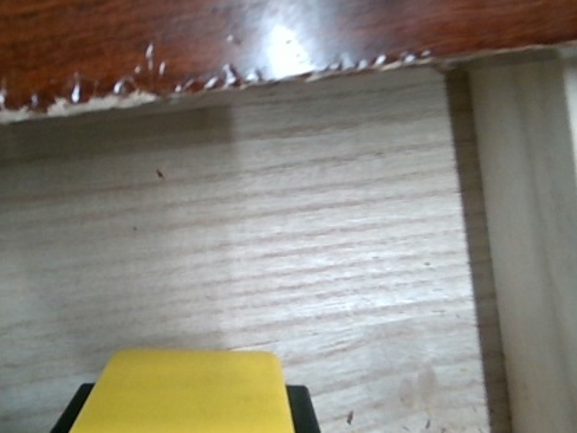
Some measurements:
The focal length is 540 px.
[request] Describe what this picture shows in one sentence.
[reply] A close view into what looks like an open wooden drawer with a pale wood-grain bottom, a glossy reddish-brown edge across the top, and a yellow and black object at the bottom.
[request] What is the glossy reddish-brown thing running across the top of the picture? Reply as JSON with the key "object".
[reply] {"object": "varnished wooden edge"}
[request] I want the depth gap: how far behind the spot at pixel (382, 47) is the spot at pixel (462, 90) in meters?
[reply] 0.101 m
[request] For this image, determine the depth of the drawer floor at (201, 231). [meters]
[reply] 0.197 m
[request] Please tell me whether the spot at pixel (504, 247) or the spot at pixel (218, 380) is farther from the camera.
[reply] the spot at pixel (504, 247)
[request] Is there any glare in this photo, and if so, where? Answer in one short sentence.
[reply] Yes, there is a bright glare spot on the glossy surface at the top.
